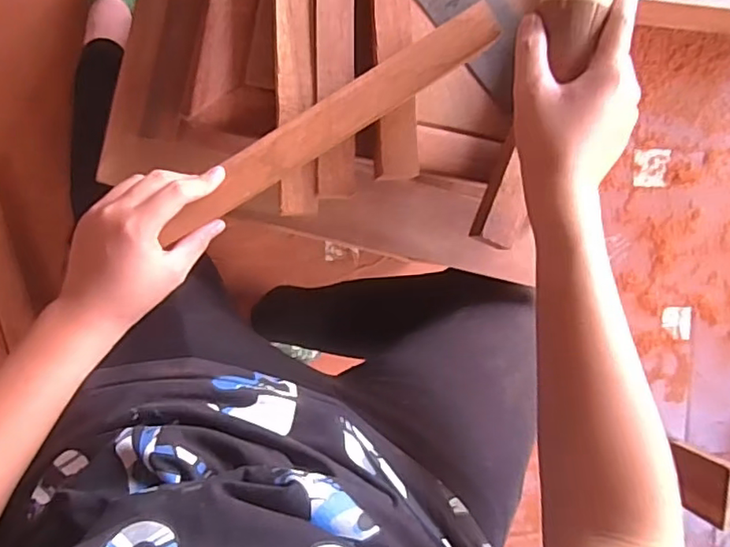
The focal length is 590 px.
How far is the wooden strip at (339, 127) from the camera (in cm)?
46.0
